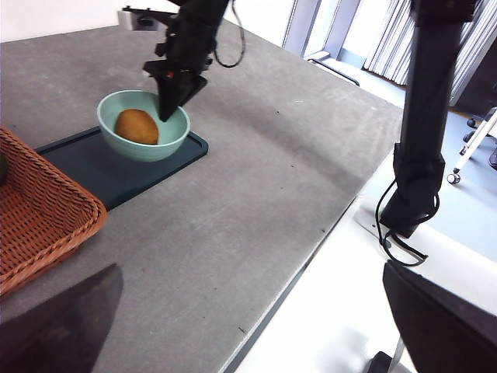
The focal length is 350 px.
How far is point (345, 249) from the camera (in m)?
0.545
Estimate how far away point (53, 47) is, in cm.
79.5
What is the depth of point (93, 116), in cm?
64.5
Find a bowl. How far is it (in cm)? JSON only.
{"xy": [173, 130], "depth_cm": 57.4}
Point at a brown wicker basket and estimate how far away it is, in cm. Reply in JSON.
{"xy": [49, 214], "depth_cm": 44.7}
